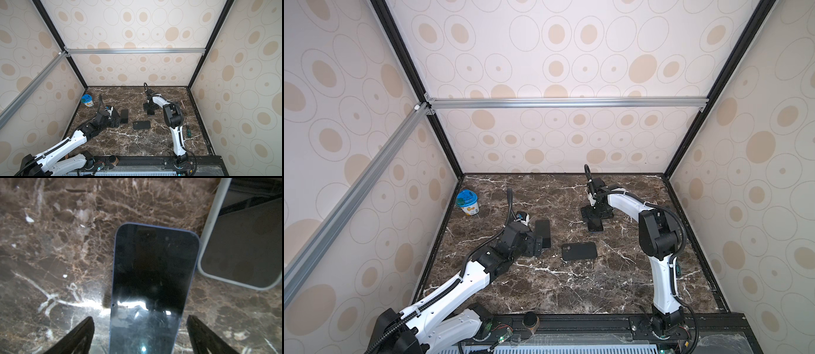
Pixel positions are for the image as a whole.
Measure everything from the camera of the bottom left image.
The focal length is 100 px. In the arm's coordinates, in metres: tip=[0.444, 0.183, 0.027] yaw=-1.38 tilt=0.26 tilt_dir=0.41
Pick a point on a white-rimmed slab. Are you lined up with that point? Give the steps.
White-rimmed slab: pixel (244, 246)
Spot straight below the gripper: (140, 317)
Error right in the image ≈ 0.087 m
Error up in the image ≈ 0.067 m
Image right, in the arm's axes = (cos(yaw), sin(yaw)) = (cos(-1.38), sin(-1.38)) = (0.190, -0.982)
Image up, in the arm's axes = (-sin(yaw), cos(yaw)) = (0.982, 0.190)
Move = error right × image right + error up × image up = 0.087 × (0.190, -0.982) + 0.067 × (0.982, 0.190) = (0.082, -0.073) m
New position = tip + move = (0.444, 0.183) + (0.082, -0.073) = (0.526, 0.110) m
Length of the move = √(0.082² + (-0.073)²) = 0.110 m
Lined up (within 0.02 m)? 0.110 ≥ 0.02, so no
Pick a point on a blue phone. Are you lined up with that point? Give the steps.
Blue phone: pixel (152, 272)
Spot straight below the gripper: (140, 317)
Error right in the image ≈ 0.012 m
Error up in the image ≈ 0.045 m
Image right, in the arm's axes = (cos(yaw), sin(yaw)) = (cos(-1.38), sin(-1.38)) = (0.190, -0.982)
Image up, in the arm's axes = (-sin(yaw), cos(yaw)) = (0.982, 0.190)
Move = error right × image right + error up × image up = 0.012 × (0.190, -0.982) + 0.045 × (0.982, 0.190) = (0.046, -0.003) m
New position = tip + move = (0.444, 0.183) + (0.046, -0.003) = (0.490, 0.180) m
Length of the move = √(0.046² + (-0.003)²) = 0.046 m
Lined up (within 0.02 m)? 0.046 ≥ 0.02, so no
